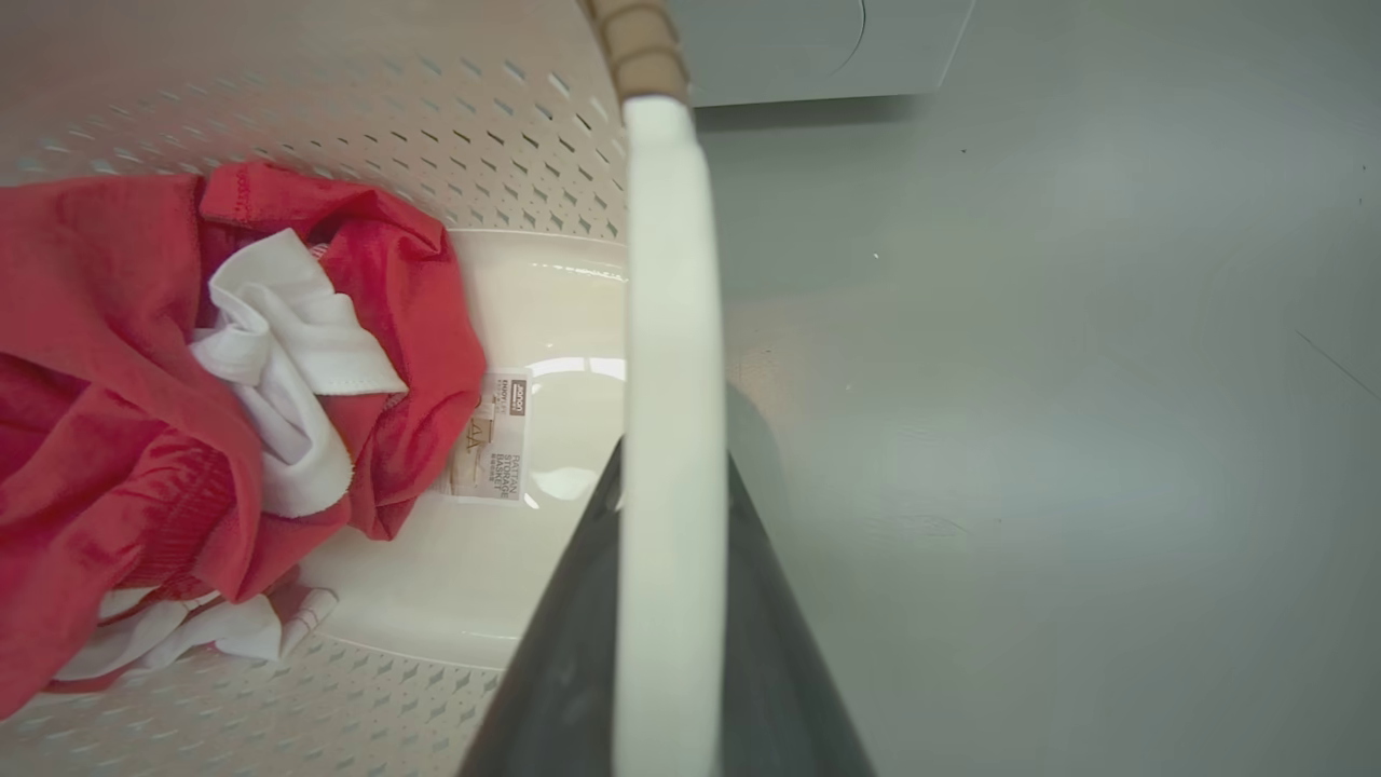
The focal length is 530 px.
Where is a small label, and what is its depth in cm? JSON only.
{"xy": [492, 437], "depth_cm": 21.9}
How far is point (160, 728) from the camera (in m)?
0.170
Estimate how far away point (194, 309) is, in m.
0.165
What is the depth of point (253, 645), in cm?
20.2
